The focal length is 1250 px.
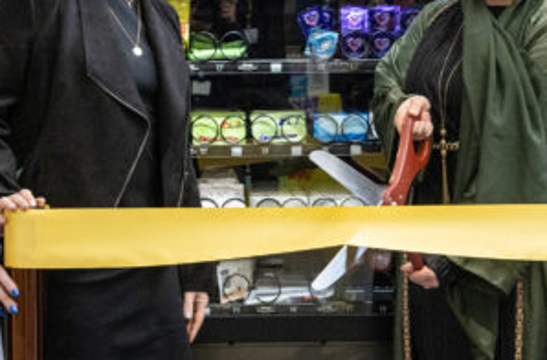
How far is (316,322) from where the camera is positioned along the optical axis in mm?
3238

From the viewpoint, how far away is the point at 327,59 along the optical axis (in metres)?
3.68

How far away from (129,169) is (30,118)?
0.70 feet

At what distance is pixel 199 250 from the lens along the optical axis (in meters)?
2.04

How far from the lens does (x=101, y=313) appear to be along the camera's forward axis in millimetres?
2374

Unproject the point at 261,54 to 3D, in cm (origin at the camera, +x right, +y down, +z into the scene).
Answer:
(-4, -38, 374)

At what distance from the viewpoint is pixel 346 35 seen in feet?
12.1

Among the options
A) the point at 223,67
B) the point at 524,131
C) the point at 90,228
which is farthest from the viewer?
the point at 223,67

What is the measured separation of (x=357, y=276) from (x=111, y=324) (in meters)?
0.99

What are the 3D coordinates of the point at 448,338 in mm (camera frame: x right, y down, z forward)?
(377, 341, 2688)

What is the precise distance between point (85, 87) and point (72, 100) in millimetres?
35

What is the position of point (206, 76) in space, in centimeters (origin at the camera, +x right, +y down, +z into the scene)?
(-20, -31, 376)

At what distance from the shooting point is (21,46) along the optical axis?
7.68ft

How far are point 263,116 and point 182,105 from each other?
1.32 m

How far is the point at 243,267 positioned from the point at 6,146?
107 cm

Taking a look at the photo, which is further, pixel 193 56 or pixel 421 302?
pixel 193 56

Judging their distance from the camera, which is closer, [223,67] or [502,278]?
[502,278]

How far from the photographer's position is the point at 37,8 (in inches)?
92.7

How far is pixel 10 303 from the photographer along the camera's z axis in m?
2.06

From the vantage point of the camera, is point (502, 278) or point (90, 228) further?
point (502, 278)

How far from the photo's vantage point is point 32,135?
2.39m

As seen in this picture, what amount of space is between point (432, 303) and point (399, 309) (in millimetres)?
125

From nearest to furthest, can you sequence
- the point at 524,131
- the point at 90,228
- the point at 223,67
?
the point at 90,228, the point at 524,131, the point at 223,67
